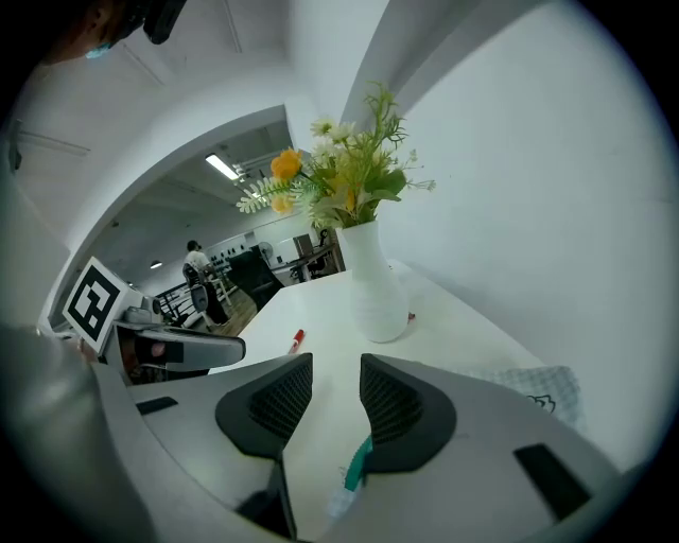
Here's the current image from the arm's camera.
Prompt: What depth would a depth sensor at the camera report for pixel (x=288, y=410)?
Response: 7.0 centimetres

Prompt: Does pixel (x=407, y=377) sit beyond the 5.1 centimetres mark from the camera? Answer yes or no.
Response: Yes

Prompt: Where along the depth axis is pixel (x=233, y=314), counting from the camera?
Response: 310.3 centimetres

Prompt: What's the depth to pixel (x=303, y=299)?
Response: 58.7 centimetres

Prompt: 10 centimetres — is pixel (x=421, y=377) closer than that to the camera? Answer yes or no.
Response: Yes

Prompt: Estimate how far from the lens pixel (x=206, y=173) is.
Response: 249.6 centimetres

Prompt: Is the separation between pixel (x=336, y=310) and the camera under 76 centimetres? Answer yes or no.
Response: Yes

